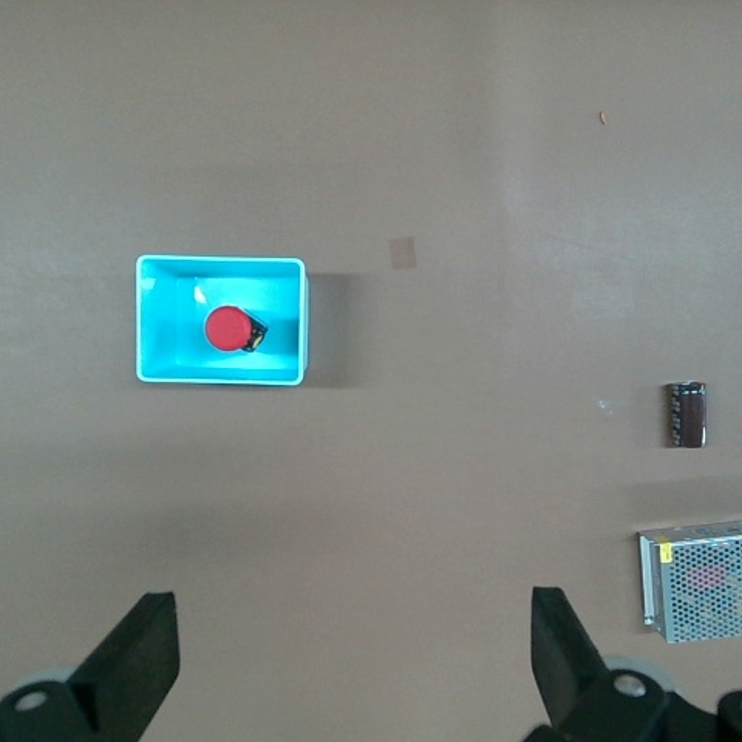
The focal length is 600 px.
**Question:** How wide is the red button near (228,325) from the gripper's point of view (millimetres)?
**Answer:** 37

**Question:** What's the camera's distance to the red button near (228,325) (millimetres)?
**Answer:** 503

